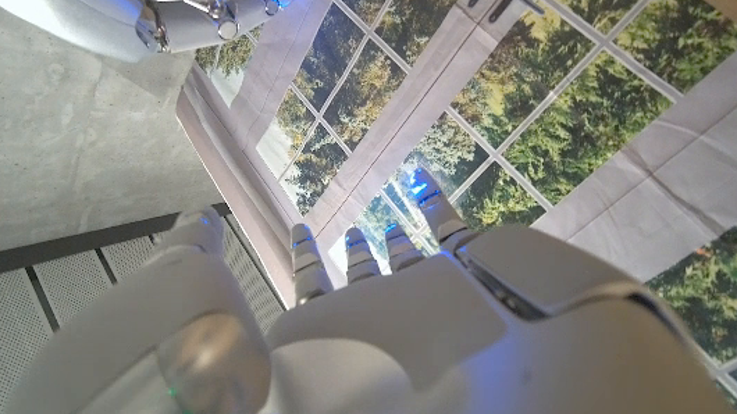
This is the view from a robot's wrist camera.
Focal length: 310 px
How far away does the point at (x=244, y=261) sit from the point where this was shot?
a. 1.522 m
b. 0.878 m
a.
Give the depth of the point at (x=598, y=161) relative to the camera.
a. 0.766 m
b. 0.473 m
b.
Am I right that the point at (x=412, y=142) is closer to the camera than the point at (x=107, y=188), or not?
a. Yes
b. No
a.
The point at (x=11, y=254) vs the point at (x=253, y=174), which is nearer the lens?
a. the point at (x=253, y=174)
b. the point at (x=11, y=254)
a.
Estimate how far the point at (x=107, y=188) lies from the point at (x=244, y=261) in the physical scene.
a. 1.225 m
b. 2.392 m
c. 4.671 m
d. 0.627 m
d.
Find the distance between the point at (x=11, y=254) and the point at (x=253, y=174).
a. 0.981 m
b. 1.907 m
a.
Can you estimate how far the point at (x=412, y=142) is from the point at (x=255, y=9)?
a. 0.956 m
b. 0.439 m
b.
